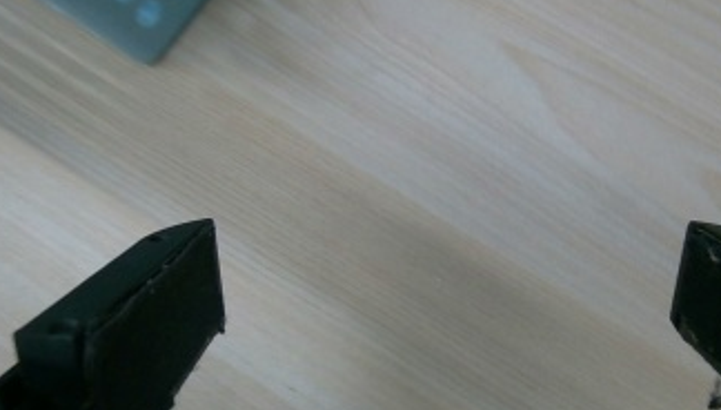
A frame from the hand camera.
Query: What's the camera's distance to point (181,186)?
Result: around 17.9 centimetres
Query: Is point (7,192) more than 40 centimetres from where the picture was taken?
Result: no
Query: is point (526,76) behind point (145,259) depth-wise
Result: yes
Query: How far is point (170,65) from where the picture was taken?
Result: around 18.6 centimetres
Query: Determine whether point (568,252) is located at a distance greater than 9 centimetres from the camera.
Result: yes
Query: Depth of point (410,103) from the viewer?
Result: around 17.7 centimetres
